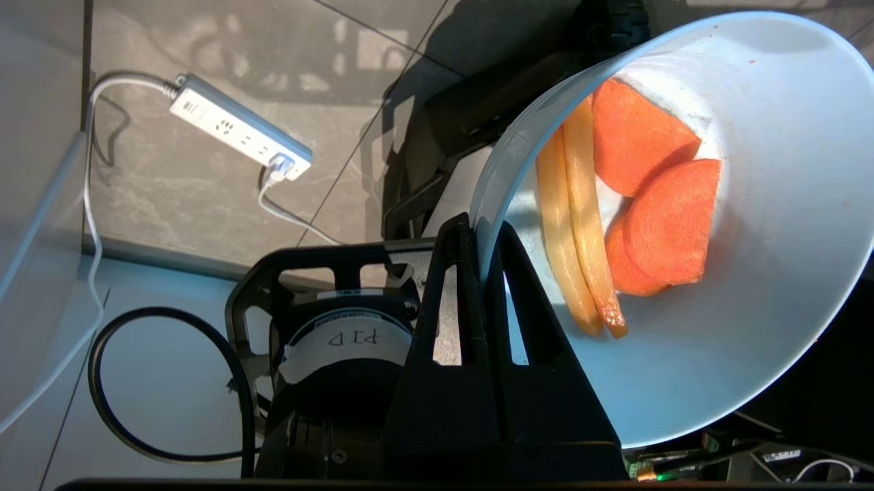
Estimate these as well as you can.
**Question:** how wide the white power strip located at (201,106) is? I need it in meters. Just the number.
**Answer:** 0.063

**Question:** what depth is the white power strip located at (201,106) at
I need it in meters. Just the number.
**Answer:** 0.634

